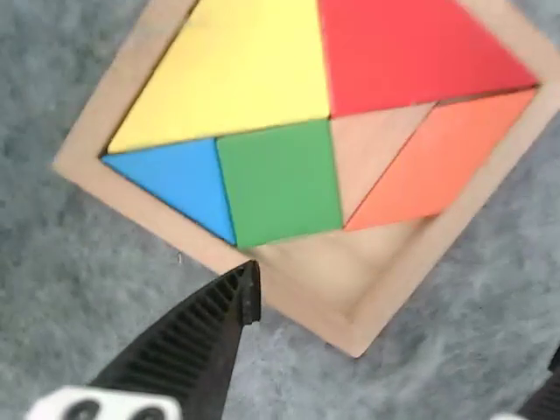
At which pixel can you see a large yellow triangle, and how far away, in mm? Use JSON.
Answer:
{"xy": [237, 79], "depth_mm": 119}

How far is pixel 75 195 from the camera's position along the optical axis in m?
0.131

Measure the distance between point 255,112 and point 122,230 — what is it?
0.061 metres

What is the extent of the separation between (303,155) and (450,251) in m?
0.069

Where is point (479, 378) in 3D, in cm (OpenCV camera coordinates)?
(7.8, 6.9, 16.2)

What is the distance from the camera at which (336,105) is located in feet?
0.405

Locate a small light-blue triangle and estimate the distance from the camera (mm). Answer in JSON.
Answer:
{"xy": [180, 175], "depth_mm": 124}

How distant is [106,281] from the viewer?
0.138 meters

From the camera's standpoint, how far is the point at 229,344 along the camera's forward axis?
0.337 feet

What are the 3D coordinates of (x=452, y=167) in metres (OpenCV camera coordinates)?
(0.054, -0.014, 0.131)

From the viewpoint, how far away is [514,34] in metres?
0.125

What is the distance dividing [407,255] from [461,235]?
0.026 metres

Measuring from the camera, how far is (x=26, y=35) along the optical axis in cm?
11.9

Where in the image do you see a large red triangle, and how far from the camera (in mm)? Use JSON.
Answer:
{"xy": [402, 52], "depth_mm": 122}

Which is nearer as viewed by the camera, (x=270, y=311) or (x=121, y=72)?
(x=121, y=72)

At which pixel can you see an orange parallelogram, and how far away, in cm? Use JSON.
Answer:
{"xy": [438, 157], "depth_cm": 13.0}

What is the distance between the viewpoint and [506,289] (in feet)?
0.506

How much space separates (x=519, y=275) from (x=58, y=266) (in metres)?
0.169

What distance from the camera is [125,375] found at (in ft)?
0.259

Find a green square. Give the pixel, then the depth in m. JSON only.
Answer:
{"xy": [280, 180], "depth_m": 0.127}

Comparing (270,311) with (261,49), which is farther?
(270,311)
